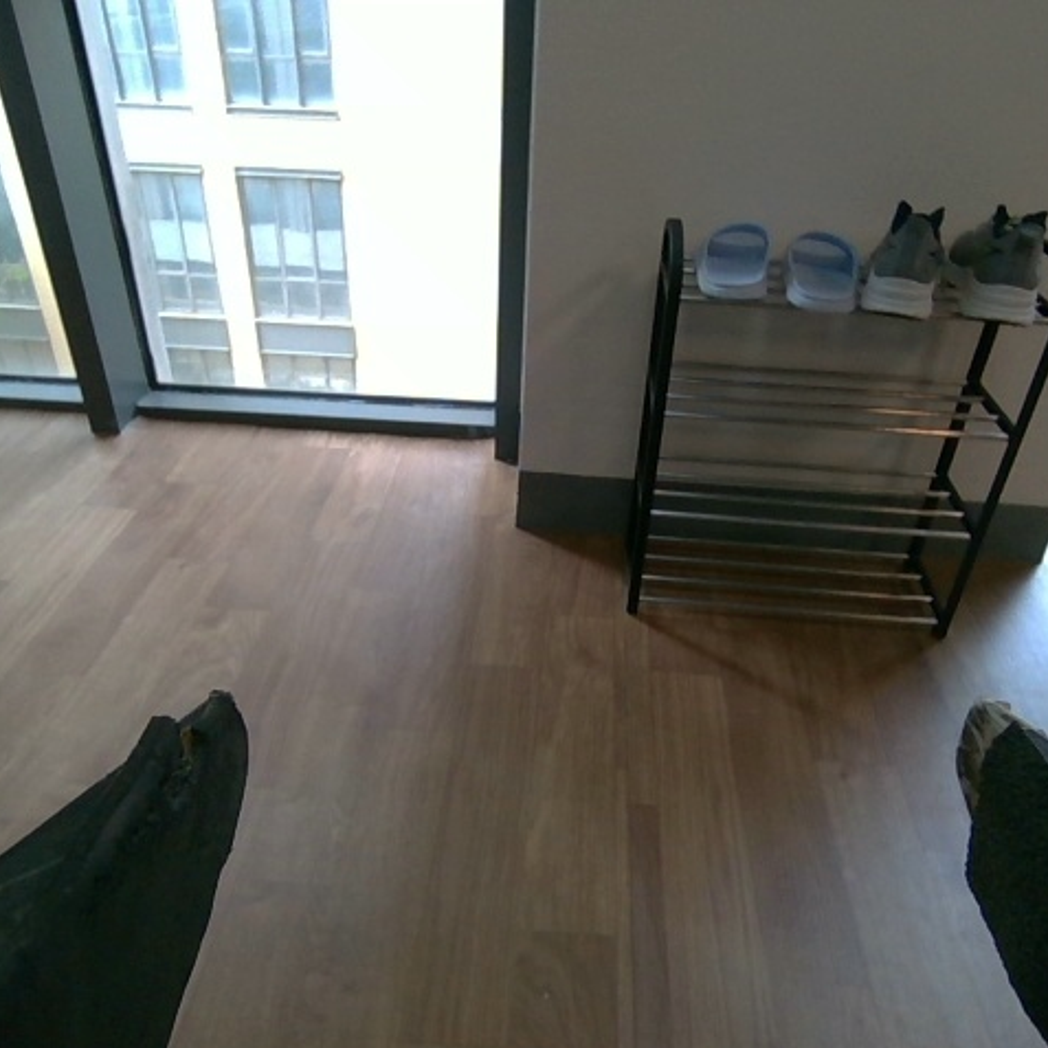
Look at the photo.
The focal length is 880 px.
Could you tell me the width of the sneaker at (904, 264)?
8.2 centimeters

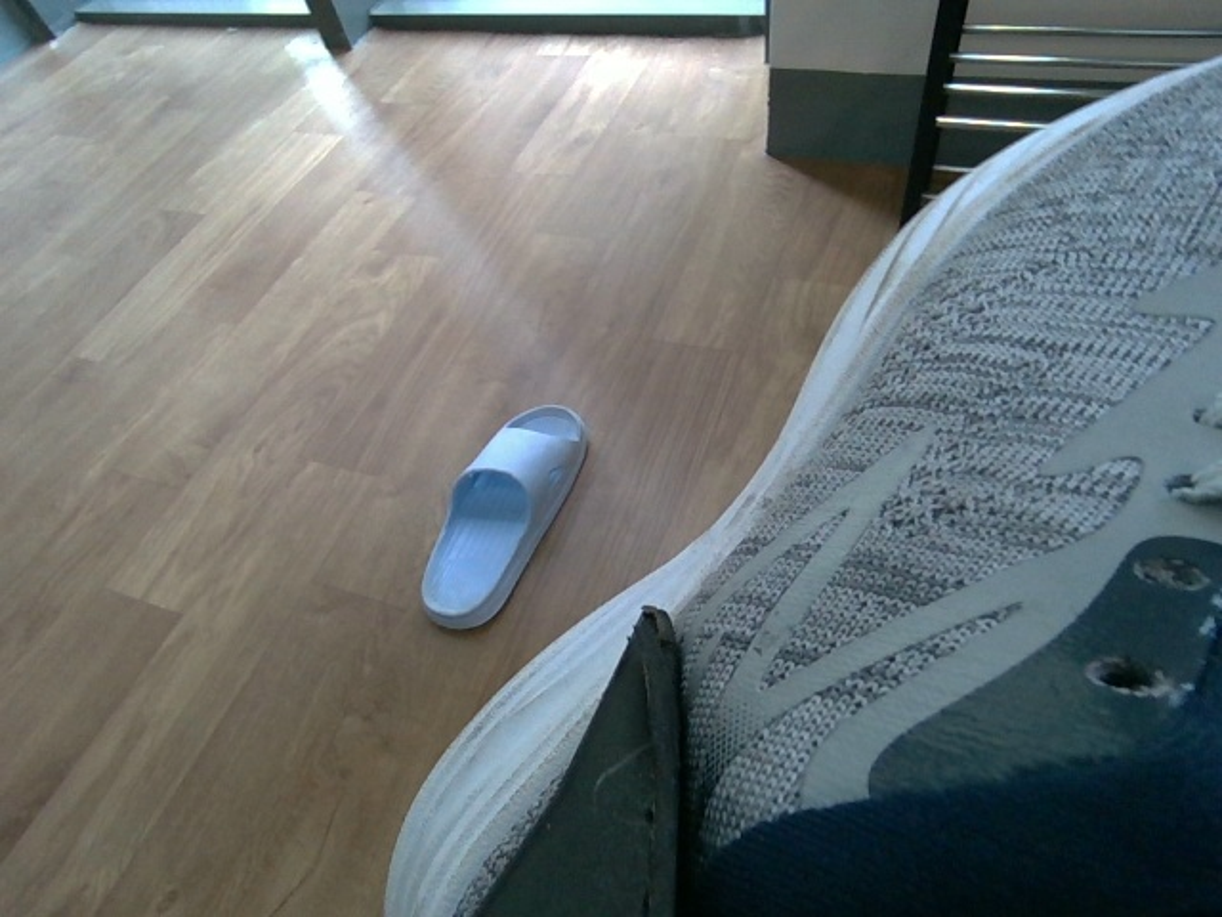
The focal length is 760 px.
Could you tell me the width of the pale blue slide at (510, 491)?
9.1 centimeters

